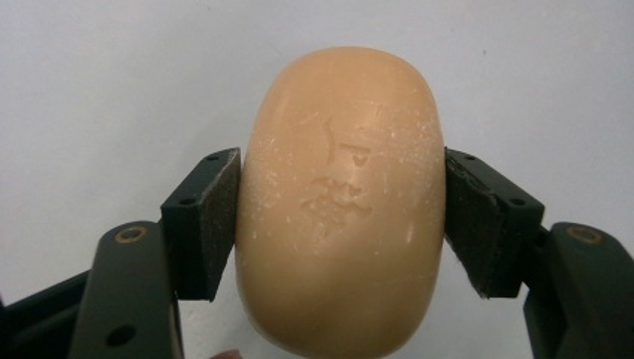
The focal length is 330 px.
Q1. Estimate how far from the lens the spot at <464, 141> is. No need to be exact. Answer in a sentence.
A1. The spot at <464, 141> has a depth from the camera of 159 millimetres.

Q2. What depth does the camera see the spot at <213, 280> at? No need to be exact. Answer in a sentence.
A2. From the viewpoint of this photo, the spot at <213, 280> is 81 millimetres away.

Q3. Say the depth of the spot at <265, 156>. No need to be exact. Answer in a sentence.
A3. From where the picture was taken, the spot at <265, 156> is about 89 millimetres away.

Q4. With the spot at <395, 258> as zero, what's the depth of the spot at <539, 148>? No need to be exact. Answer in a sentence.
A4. The spot at <539, 148> is more remote from the camera than the spot at <395, 258> by 79 millimetres.

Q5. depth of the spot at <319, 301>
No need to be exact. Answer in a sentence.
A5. The camera sees the spot at <319, 301> at a depth of 78 millimetres.

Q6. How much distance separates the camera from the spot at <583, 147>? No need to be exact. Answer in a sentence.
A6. The distance between the lens and the spot at <583, 147> is 159 millimetres.

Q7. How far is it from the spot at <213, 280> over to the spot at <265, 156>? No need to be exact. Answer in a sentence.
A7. The segment joining the spot at <213, 280> and the spot at <265, 156> has a length of 35 millimetres.

